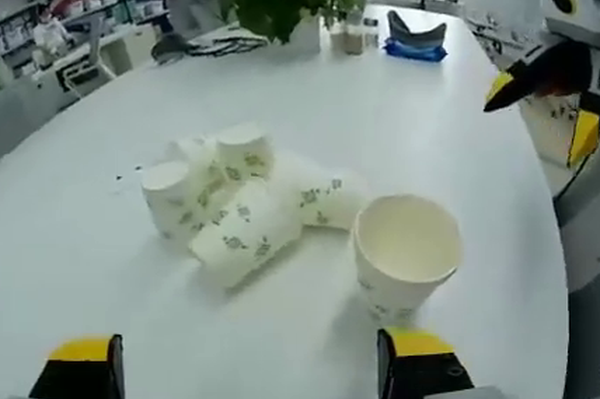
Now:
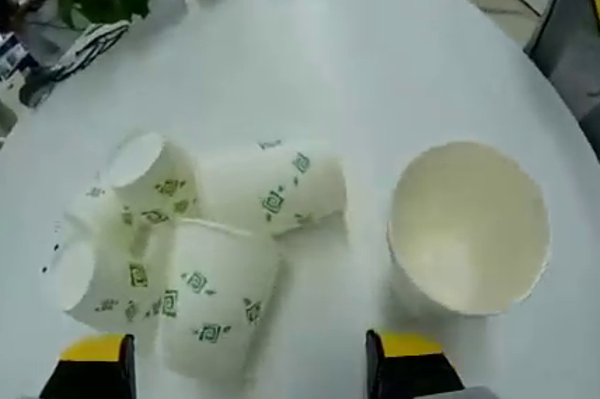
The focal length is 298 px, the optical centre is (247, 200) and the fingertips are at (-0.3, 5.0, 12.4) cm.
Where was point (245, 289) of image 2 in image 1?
[268, 231]
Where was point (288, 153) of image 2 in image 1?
[332, 174]
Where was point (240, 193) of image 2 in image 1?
[292, 183]
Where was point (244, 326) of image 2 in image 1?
[254, 254]
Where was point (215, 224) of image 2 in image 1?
[270, 190]
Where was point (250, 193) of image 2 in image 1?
[297, 186]
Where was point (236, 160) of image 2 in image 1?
[301, 164]
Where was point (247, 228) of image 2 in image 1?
[286, 203]
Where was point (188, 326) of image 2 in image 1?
[222, 233]
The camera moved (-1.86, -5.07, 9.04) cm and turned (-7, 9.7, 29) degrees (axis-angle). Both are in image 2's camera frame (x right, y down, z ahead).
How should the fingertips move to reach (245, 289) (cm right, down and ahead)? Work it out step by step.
Match in image 1: (268, 231)
Lens distortion: small
Corrected for the turn = (268, 231) rotated by (7, -9.7, -29) degrees = (223, 194)
Disparity in y = 194 − 289 = -95 px
Pixels from centre = 194 − 200 = -6 px
Depth = (focal length × move down − pixels from centre × move ahead) / disparity = (298 × (-5.07) − (-6) × 9.04) / (-95) = (-1510.86 − (-54.24)) / (-95) = -1456.62 / (-95) = 15.3 cm
Right of the camera ≈ -0.1 cm
Down from the camera ≈ 4.8 cm
Offset = (right, down, depth) − fingertips = (-0.1, 4.8, 15.3) − (-0.3, 5.0, 12.4) = (0.2, -0.2, 2.9) cm
If I closed now, would that point be between the fingertips? no
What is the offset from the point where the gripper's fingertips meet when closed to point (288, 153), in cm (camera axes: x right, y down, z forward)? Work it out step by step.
Match in image 1: (332, 174)
Lens distortion: too large to triangulate
Depth ≈ 17.4 cm
Right of the camera = (x − centre x) × depth / focal length = (288 − 247) × 17.4 / 298 = 2.4 cm
Down from the camera = (y − centre y) × depth / focal length = (153 − 200) × 17.4 / 298 = -2.7 cm
Offset = (right, down, depth) − fingertips = (2.4, -2.7, 17.4) − (-0.3, 5.0, 12.4) = (2.7, -7.7, 5.0) cm
If I closed now, would that point be between the fingertips? no
